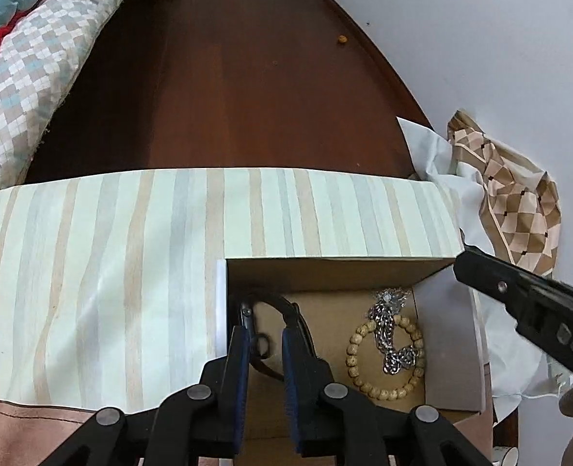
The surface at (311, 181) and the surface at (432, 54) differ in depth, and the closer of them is the surface at (311, 181).
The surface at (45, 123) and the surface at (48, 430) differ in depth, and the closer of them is the surface at (48, 430).
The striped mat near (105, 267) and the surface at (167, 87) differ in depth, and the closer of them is the striped mat near (105, 267).
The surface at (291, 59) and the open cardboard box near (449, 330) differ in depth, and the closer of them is the open cardboard box near (449, 330).
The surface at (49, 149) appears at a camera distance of 0.723 m.
